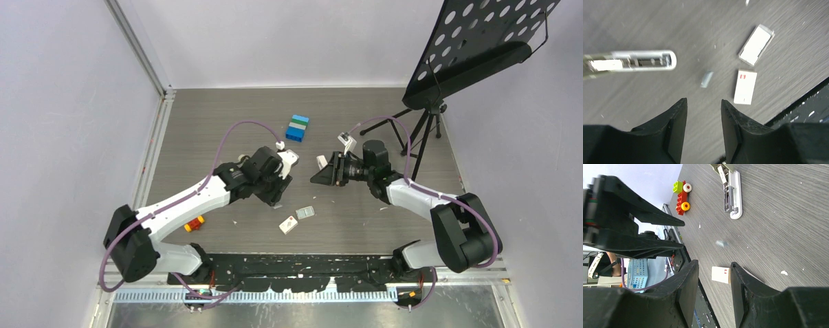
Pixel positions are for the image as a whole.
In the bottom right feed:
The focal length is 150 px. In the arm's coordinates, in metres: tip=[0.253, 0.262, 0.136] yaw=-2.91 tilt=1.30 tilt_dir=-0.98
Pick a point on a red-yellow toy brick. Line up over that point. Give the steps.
Red-yellow toy brick: at (682, 194)
Where the gripper would land: (779, 269)
Gap right in the image: about -0.301 m
Gap up in the image: about 0.267 m
Image right, in the arm's axes = (cos(yaw), sin(yaw)) = (cos(-2.91), sin(-2.91)) = (-0.973, -0.230)
Image up, in the arm's axes = (-sin(yaw), cos(yaw)) = (0.230, -0.973)
Move = gap right * image right + gap up * image up = -0.301 * (-0.973, -0.230) + 0.267 * (0.230, -0.973) = (0.354, -0.191) m
Goal = tip + move = (0.253, 0.262) + (0.354, -0.191) = (0.607, 0.071) m
Length of the move = sqrt(0.354^2 + (-0.191)^2) = 0.402 m
Lined up already (within 0.02 m)? 0.402 >= 0.02, so no
